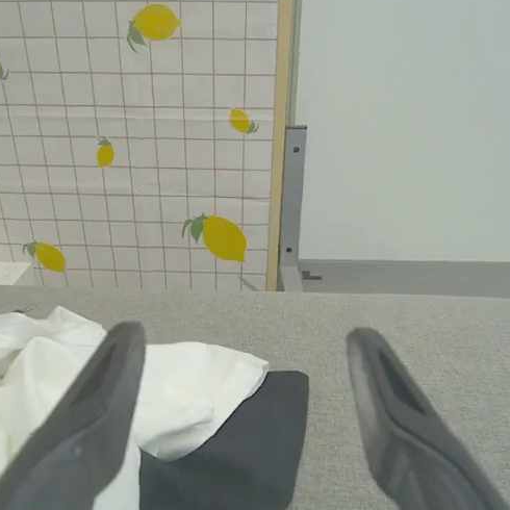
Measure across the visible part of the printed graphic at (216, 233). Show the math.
Real span ≈ 11.0 cm
Endpoints: (191, 218), (245, 252)
Span in pixels = √((245 - 191)² + (252 - 218)²) = 64 px
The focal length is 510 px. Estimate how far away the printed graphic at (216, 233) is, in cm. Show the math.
Distance from the camera = focal length · real span / span in pixels = 510 · 11.0 / 64 = 87.7 cm
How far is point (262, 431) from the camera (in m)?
0.271
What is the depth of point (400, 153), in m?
0.974
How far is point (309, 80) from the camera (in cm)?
91.9
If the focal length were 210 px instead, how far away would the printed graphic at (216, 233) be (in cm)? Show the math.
Distance from the camera = focal length · real span / span in pixels = 210 · 11.0 / 64 = 36.1 cm
